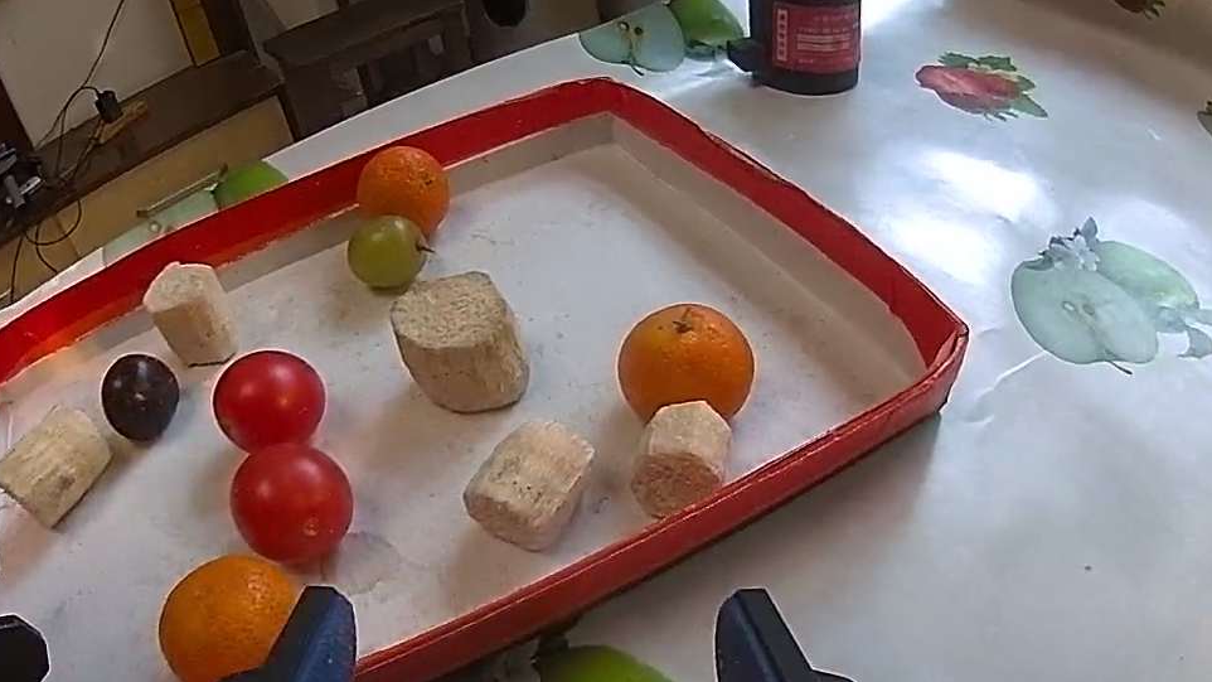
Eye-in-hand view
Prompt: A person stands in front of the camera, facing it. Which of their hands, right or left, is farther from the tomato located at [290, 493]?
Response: left

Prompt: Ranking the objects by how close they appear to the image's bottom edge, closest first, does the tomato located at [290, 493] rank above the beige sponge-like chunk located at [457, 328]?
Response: yes

